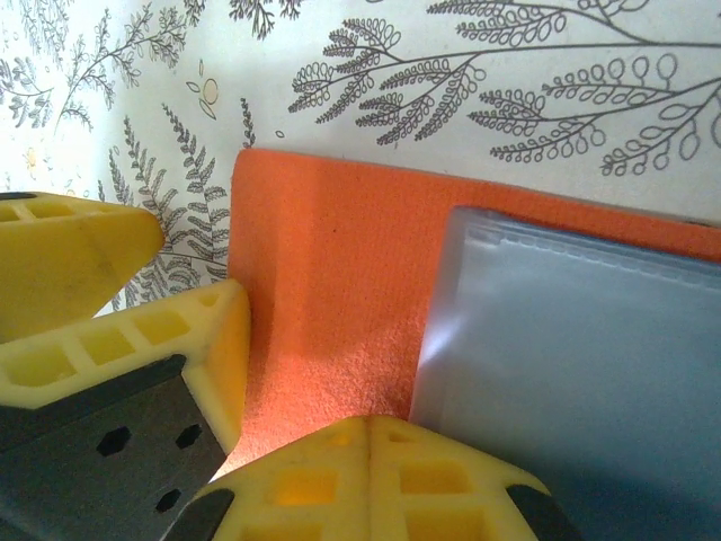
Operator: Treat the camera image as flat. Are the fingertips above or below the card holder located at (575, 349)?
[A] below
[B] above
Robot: A
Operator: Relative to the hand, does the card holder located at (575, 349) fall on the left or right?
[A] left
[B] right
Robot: B
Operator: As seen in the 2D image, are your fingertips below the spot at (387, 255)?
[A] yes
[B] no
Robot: A
